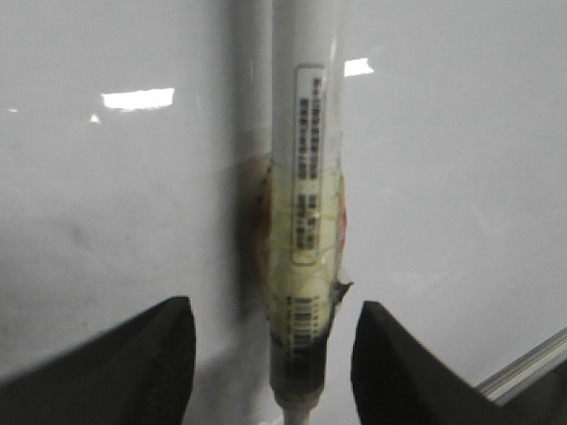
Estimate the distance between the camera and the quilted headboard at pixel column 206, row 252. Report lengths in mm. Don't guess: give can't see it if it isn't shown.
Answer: can't see it
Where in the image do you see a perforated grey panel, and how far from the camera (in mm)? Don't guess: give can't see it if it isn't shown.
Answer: can't see it
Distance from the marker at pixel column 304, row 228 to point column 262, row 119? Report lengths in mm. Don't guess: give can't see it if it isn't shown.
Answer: Around 33 mm.
